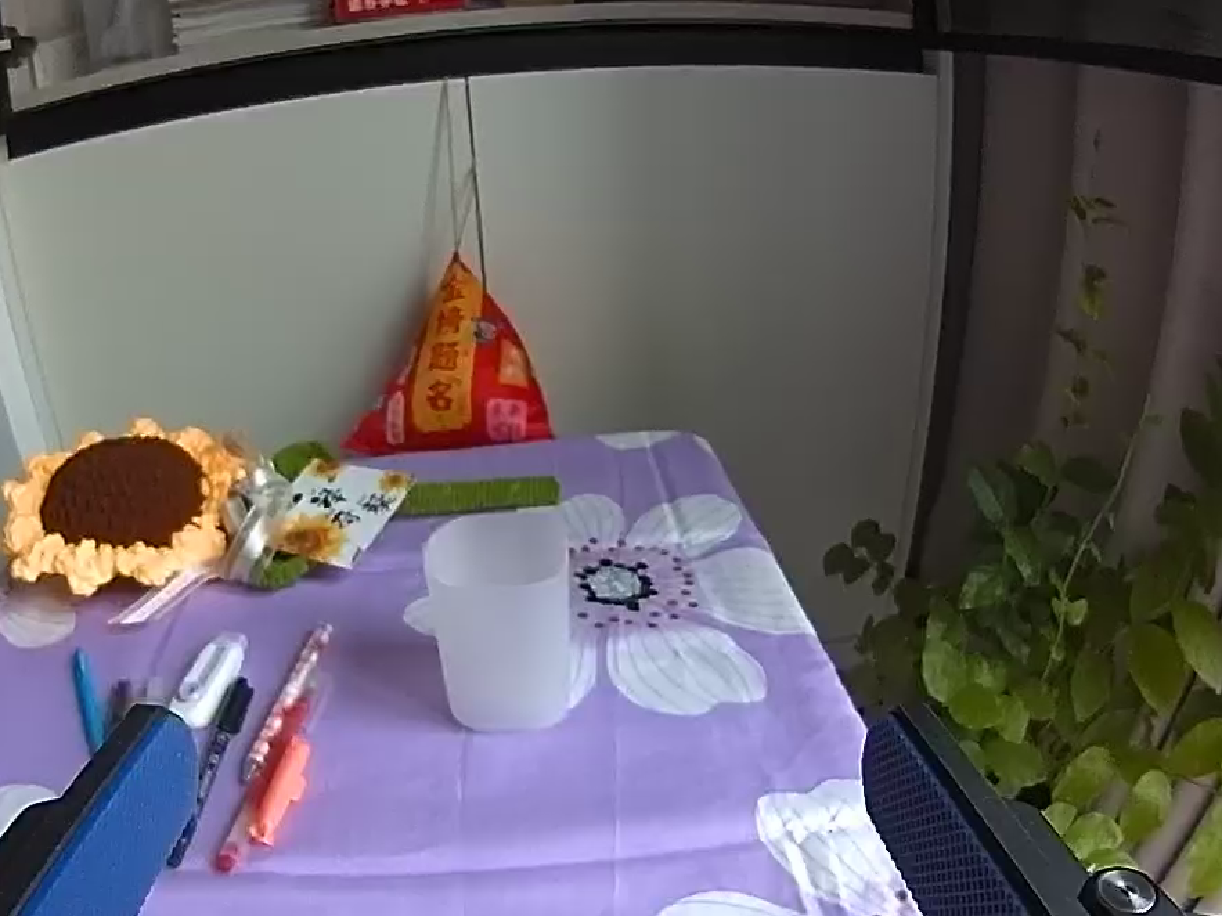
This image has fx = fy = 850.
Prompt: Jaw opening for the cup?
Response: approximately 0.066 m

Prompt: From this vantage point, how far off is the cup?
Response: approximately 0.394 m

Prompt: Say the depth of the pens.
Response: approximately 0.390 m

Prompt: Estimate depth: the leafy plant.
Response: approximately 0.568 m

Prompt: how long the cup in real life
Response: approximately 0.113 m

